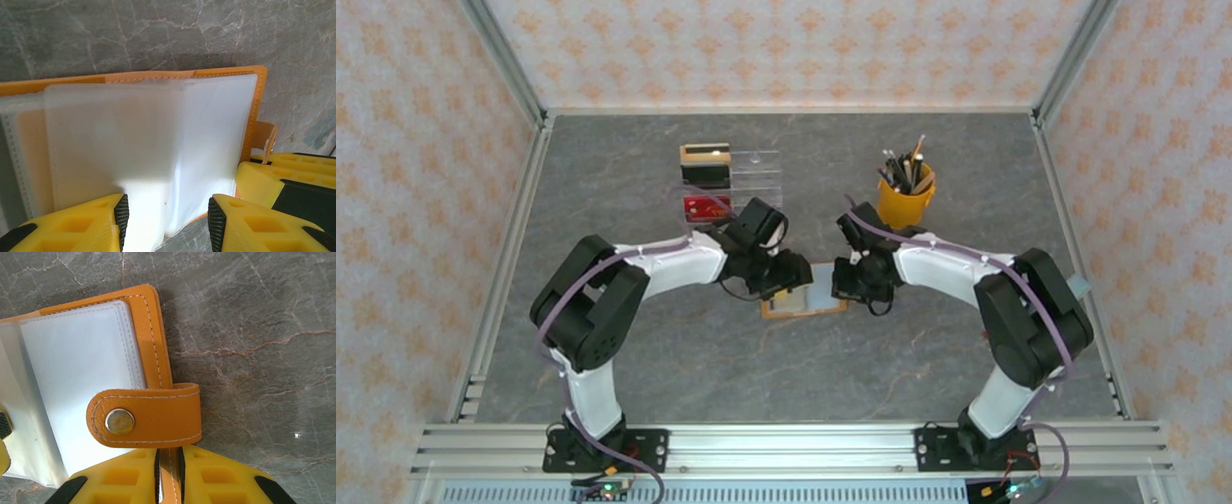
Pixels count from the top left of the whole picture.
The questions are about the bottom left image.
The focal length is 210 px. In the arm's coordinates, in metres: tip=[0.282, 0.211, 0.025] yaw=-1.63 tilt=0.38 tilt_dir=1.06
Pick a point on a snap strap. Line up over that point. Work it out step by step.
Snap strap: pixel (144, 416)
Where the gripper would land: (170, 453)
Offset right in the image ≈ -0.002 m
Offset up in the image ≈ 0.029 m
Image right, in the arm's axes = (cos(yaw), sin(yaw)) = (cos(-1.63), sin(-1.63)) = (-0.059, -0.998)
Image up, in the arm's axes = (-sin(yaw), cos(yaw)) = (0.998, -0.059)
Move = offset right × image right + offset up × image up = -0.002 × (-0.059, -0.998) + 0.029 × (0.998, -0.059) = (0.029, 0.000) m
New position = tip + move = (0.282, 0.211) + (0.029, 0.000) = (0.311, 0.211) m
Distance to move = √(0.029² + 0.000²) = 0.029 m
Lined up before the move (within 0.02 m)? 0.029 ≥ 0.02, so no
